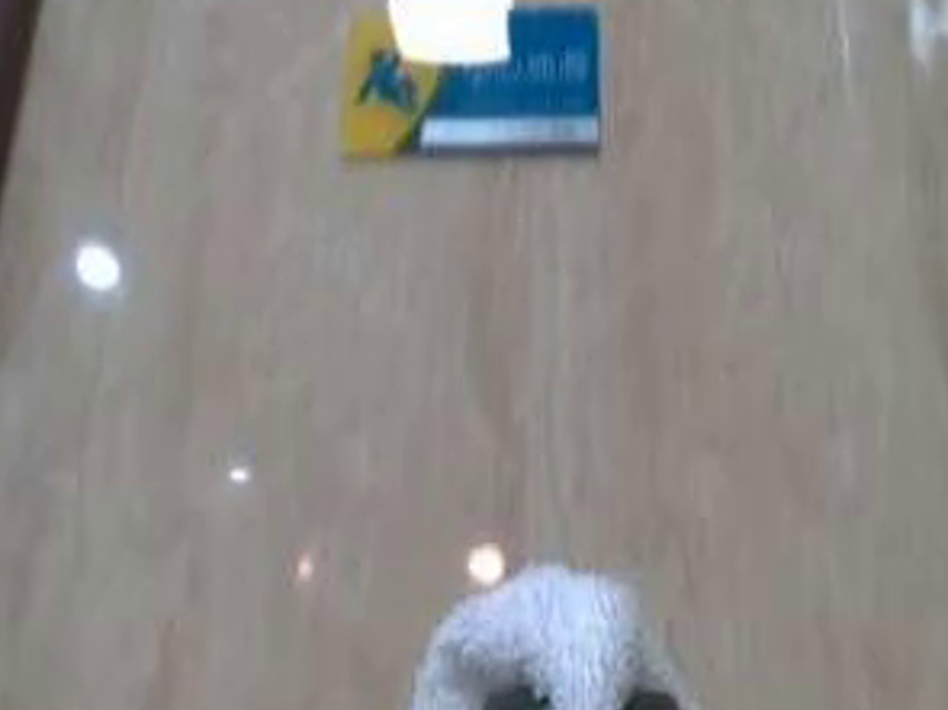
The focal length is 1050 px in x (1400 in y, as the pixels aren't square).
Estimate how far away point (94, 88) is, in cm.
52.6
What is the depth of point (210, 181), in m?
0.503
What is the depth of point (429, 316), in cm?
47.3
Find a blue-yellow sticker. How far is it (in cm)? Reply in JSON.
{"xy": [525, 104], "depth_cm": 51.0}
